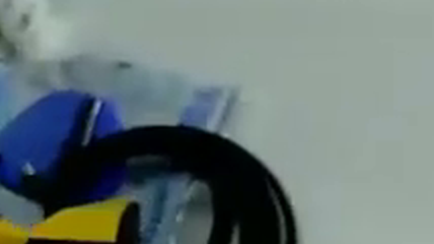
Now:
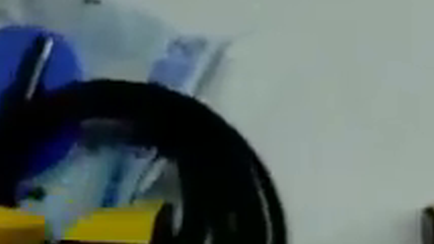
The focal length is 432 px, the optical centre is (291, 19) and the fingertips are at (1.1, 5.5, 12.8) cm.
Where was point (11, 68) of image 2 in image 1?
[65, 126]
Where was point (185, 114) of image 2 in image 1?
[209, 146]
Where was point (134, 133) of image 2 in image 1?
[172, 164]
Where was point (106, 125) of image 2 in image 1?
[148, 160]
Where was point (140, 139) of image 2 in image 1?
[177, 168]
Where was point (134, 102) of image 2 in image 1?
[172, 140]
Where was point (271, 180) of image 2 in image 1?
[283, 191]
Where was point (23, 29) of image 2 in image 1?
[67, 94]
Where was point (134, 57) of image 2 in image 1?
[165, 107]
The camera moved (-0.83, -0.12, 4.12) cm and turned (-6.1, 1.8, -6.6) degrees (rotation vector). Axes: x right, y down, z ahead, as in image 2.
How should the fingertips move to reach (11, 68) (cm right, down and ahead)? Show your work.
Match in image 1: (65, 126)
Lens distortion: too large to triangulate
Estimated depth: about 17.5 cm
Right of the camera: about -13.5 cm
Down from the camera: about 2.3 cm
From the fingertips = (right, down, depth) - fingertips = (-13.5, 2.3, 17.5) - (1.1, 5.5, 12.8) = (-14.6, -3.2, 4.7) cm
Between the fingers? no
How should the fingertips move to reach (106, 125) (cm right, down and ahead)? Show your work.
Match in image 1: (148, 160)
Lens distortion: too large to triangulate
Estimated depth: about 14.4 cm
Right of the camera: about -6.7 cm
Down from the camera: about 3.8 cm
From the fingertips = (right, down, depth) - fingertips = (-6.7, 3.8, 14.4) - (1.1, 5.5, 12.8) = (-7.8, -1.7, 1.6) cm
Between the fingers? no
